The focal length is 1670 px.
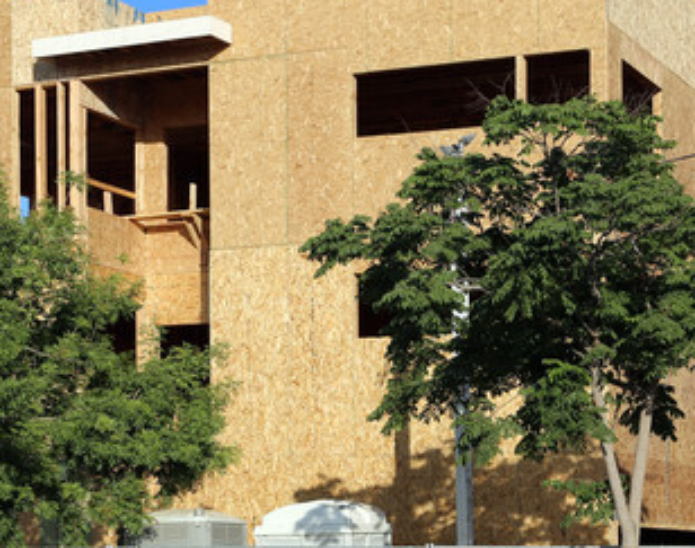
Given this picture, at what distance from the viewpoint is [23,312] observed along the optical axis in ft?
67.9

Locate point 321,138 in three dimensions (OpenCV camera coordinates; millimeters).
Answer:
(-393, -2068, 25544)

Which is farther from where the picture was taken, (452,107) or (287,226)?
(452,107)

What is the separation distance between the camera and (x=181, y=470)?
2264cm

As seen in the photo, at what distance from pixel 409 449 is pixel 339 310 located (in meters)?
2.39

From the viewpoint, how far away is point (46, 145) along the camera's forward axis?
2825cm

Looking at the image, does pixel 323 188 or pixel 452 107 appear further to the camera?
pixel 452 107

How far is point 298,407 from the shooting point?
25223 millimetres

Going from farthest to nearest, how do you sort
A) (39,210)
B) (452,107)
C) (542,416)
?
1. (452,107)
2. (39,210)
3. (542,416)

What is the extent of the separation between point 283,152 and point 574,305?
9.53m

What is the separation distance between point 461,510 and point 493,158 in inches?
217

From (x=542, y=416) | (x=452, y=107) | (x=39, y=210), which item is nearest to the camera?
(x=542, y=416)

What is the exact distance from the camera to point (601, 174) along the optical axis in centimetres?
1766

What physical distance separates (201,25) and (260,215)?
10.1 ft

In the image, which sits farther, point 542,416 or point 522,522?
point 522,522

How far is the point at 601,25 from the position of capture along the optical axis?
936 inches

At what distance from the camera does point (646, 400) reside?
1785 cm

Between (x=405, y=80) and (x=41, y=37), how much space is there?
20.4 ft

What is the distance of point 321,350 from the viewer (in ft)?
82.4

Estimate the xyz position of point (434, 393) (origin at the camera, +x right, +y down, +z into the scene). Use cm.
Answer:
(97, 134, 1860)

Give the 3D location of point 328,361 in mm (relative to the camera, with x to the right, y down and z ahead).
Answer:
(-286, 1320, 25024)

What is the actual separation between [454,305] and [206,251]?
10899 millimetres

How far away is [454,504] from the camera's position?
79.9 ft
